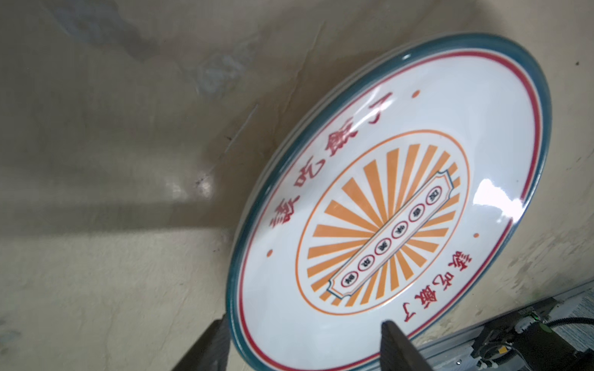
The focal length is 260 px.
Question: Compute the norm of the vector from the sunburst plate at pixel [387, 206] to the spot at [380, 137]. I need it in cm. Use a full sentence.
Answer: The Euclidean distance from the sunburst plate at pixel [387, 206] to the spot at [380, 137] measures 4.2 cm.

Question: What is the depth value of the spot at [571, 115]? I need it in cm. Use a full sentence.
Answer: The camera's distance to the spot at [571, 115] comes out to 19.6 cm.

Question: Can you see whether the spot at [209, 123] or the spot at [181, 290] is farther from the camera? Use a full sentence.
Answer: Depth comparison of the spot at [209, 123] and the spot at [181, 290]: the farther is the spot at [181, 290].

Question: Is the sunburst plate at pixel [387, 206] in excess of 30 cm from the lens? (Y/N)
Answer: N

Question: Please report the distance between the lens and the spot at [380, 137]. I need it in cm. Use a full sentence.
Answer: The camera is separated from the spot at [380, 137] by 11.0 cm.

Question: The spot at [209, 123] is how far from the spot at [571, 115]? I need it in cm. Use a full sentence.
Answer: The actual distance between the spot at [571, 115] and the spot at [209, 123] is close to 27.2 cm.

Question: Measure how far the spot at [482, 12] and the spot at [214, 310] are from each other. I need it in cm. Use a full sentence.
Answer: The 3D distance between the spot at [482, 12] and the spot at [214, 310] comes to 20.2 cm.

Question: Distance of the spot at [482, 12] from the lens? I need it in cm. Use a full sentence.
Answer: The spot at [482, 12] is at a depth of 12.4 cm.

